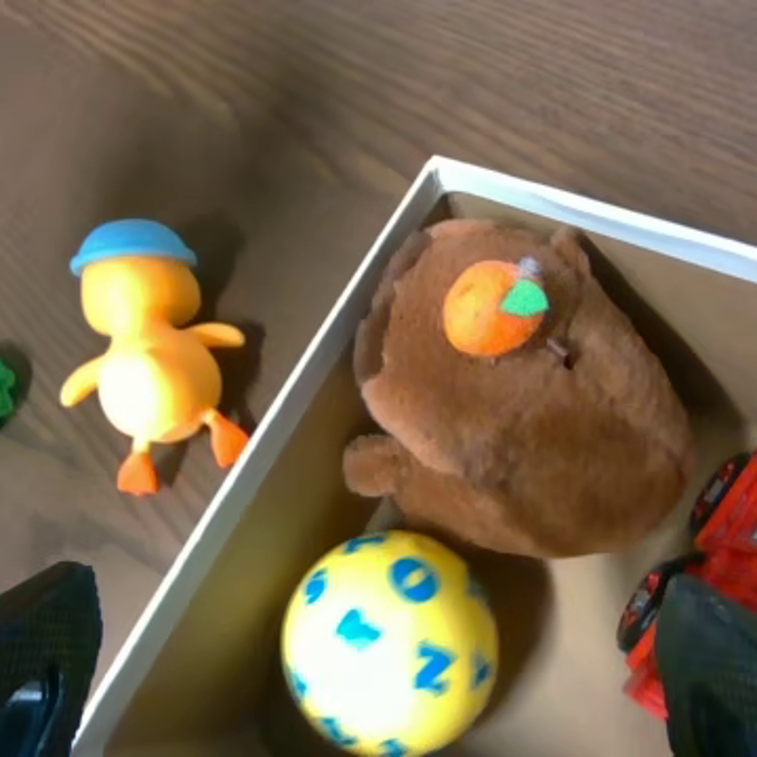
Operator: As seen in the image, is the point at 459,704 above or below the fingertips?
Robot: Below.
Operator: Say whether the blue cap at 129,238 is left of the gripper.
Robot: Yes.
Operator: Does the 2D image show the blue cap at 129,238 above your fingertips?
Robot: Yes.
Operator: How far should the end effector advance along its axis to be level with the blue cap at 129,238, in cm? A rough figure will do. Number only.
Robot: 22
